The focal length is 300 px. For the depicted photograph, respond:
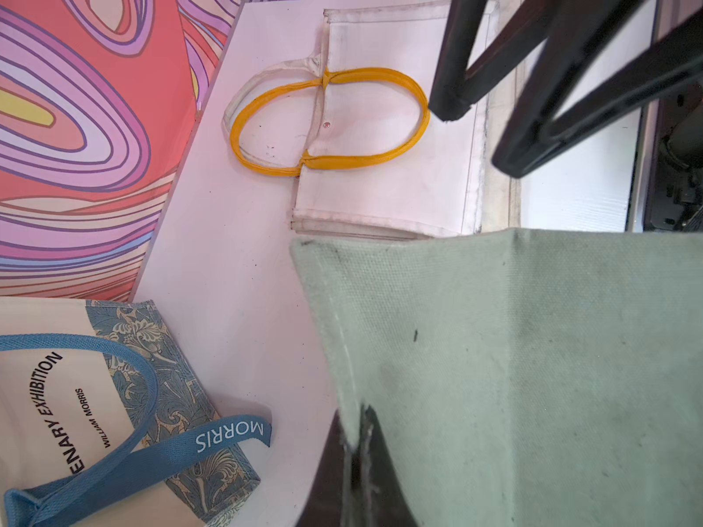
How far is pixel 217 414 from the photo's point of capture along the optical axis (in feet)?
1.436

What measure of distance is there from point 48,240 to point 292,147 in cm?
39.4

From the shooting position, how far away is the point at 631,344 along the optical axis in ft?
0.513

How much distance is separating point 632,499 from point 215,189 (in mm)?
610

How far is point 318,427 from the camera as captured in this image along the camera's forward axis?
401 mm

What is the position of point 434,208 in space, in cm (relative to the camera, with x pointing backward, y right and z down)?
(-38.0, 10.8, -6.6)

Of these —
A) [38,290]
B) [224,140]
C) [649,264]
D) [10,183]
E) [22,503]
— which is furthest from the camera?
[224,140]

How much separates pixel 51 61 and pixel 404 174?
1.684 ft

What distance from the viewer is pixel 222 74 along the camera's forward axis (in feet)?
1.979

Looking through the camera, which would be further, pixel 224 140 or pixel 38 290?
pixel 224 140

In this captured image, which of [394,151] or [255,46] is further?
[255,46]

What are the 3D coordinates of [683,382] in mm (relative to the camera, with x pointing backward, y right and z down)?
(-156, 176, 59)

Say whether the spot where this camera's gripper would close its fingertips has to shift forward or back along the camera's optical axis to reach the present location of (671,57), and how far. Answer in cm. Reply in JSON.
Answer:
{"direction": "back", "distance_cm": 1.8}

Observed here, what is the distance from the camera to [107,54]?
46.0 cm

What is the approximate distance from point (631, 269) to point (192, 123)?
0.715 metres

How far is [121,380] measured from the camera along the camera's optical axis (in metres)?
0.396

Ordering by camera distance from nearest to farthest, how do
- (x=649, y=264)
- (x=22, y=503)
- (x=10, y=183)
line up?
(x=649, y=264), (x=22, y=503), (x=10, y=183)

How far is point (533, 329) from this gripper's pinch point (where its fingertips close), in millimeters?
119

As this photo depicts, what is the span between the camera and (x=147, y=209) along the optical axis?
564mm

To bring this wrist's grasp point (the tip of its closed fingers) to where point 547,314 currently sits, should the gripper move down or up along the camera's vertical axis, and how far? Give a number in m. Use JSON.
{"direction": "up", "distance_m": 0.023}

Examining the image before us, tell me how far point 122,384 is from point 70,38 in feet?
1.521

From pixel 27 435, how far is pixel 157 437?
115 mm

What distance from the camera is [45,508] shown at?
0.755 ft

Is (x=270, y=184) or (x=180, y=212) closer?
(x=270, y=184)

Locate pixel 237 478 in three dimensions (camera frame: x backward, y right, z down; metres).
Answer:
(-0.384, -0.148, 0.260)

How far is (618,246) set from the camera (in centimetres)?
15.4

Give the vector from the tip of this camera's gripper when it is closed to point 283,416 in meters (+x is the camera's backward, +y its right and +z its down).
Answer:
(-0.321, -0.096, 0.152)
